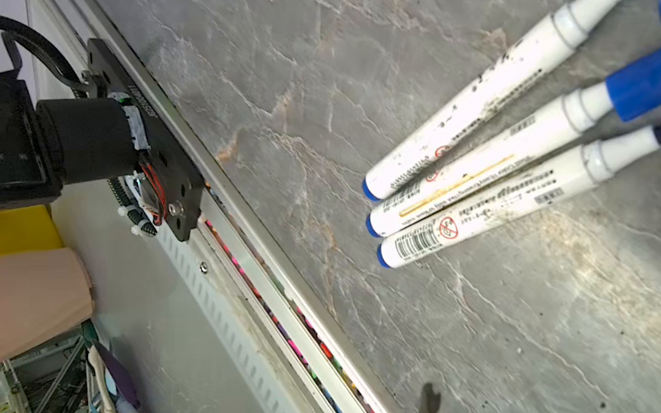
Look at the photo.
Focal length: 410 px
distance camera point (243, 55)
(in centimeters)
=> It's about 26.5 cm away.
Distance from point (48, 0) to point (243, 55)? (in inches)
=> Close to 14.8 in.
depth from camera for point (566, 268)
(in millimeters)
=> 135 mm, roughly.
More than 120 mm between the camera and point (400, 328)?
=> Yes.
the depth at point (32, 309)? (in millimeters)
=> Its depth is about 629 mm.
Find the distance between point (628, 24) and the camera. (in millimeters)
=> The depth is 108 mm.
